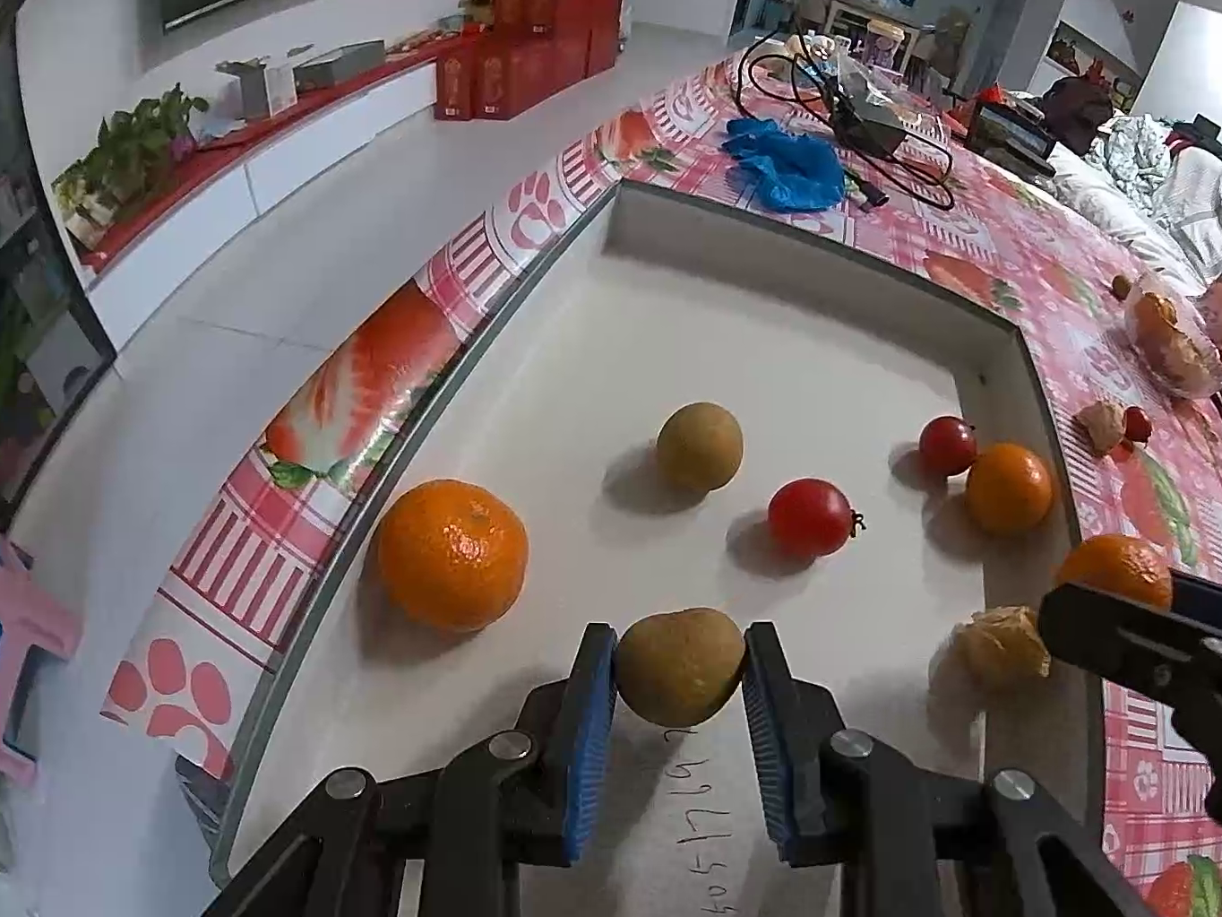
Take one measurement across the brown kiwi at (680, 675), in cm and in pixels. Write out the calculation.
Physical span: about 2.5 cm
Edges: (680, 610), (680, 729)
Apparent span = 729 - 610 = 119 px
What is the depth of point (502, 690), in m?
0.129
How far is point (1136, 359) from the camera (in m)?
0.330
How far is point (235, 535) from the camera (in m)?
0.114
